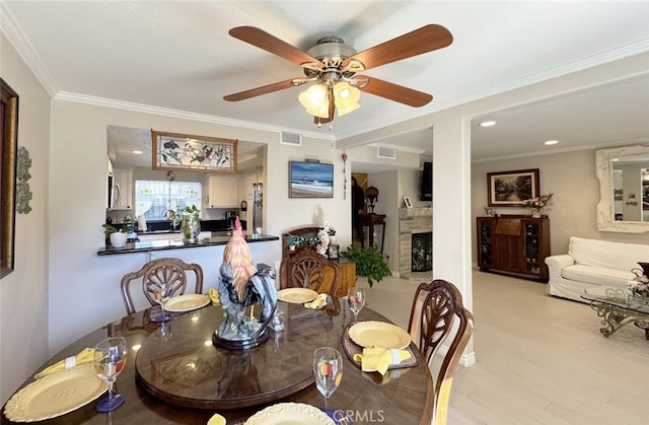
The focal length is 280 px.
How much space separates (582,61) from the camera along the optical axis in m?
1.84

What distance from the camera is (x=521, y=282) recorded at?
514cm

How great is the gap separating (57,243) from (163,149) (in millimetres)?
1242

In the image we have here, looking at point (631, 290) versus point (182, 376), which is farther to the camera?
point (631, 290)

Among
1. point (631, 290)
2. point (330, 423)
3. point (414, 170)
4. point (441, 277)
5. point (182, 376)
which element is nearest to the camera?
point (330, 423)

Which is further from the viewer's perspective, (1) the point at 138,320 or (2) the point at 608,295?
(2) the point at 608,295

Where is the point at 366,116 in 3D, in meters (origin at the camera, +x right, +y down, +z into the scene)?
(0.47, -1.09, 3.13)

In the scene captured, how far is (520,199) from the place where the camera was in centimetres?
558

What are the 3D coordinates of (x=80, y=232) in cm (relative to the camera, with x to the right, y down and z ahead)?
(-220, 18, 251)

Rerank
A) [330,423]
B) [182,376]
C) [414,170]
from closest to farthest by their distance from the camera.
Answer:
[330,423]
[182,376]
[414,170]

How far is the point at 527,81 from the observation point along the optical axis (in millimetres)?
2098

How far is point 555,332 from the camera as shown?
3.15 m

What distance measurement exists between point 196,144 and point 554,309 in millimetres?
5098

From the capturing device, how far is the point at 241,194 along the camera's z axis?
247 inches

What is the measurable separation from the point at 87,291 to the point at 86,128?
1.49 metres

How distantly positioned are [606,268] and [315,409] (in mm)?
5312

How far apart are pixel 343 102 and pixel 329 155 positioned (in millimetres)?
2264

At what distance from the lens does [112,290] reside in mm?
2623

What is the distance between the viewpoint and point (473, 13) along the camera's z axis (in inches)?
55.9

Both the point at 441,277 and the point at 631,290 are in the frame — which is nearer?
the point at 441,277

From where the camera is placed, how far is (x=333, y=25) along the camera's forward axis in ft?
4.92

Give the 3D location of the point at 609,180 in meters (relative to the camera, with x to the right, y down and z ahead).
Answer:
(4.64, -0.53, 4.51)

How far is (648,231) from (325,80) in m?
5.67
